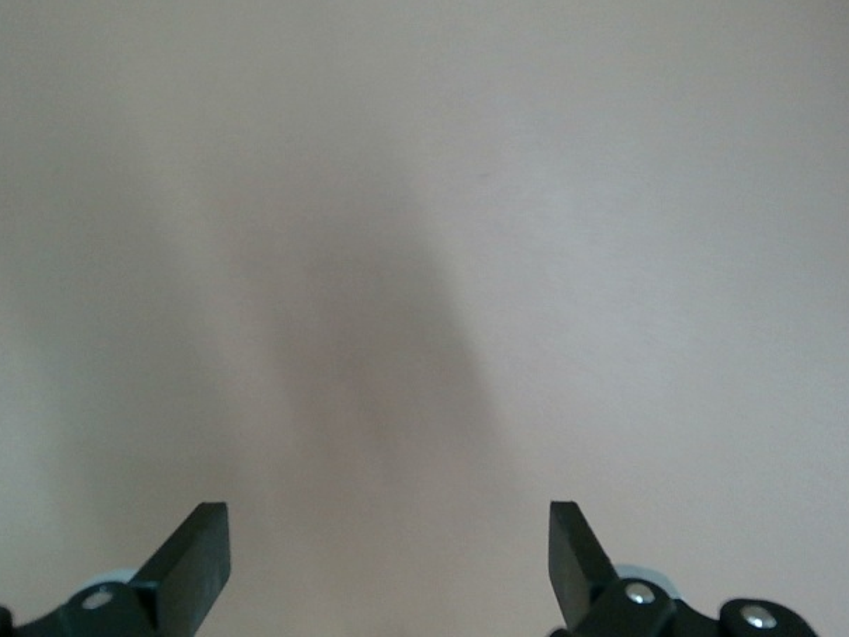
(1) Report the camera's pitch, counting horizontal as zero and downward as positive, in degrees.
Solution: 82°
